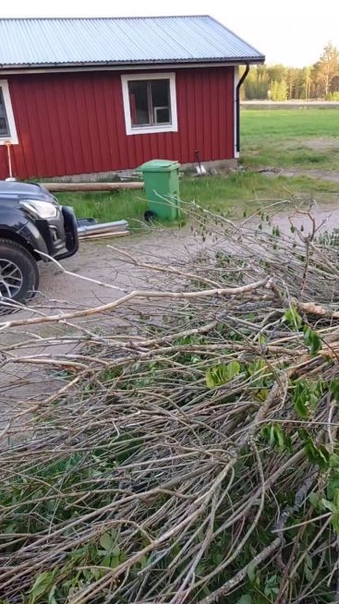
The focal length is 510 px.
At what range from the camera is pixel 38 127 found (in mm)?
12215

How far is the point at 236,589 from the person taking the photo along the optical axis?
188cm

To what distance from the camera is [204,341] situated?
9.77ft

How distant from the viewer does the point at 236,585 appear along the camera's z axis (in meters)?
1.91

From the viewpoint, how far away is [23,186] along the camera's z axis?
6.24m

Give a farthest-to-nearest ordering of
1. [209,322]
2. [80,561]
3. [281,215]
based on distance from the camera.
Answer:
[281,215]
[209,322]
[80,561]

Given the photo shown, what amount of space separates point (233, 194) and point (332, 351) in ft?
31.5

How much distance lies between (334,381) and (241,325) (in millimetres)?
976

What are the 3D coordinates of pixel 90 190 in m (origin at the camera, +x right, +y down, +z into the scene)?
(-1.73, -2.43, 11.20)

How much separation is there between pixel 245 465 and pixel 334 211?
869 centimetres

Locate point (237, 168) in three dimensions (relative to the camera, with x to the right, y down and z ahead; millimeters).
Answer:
(1884, -3677, 14118)

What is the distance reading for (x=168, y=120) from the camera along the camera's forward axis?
13.4m

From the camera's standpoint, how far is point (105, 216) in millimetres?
9647

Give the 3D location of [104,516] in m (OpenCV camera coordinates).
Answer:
(-0.28, 0.94, 2.23)

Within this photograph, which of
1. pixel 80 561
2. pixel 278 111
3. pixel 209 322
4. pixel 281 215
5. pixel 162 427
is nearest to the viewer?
pixel 80 561

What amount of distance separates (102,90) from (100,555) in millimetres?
12190

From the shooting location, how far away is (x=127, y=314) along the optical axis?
340 cm

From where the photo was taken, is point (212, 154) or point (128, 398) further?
point (212, 154)

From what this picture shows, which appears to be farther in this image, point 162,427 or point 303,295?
point 303,295

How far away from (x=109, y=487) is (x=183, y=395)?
1.81 feet

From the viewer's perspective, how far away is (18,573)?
6.41ft

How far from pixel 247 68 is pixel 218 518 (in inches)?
525
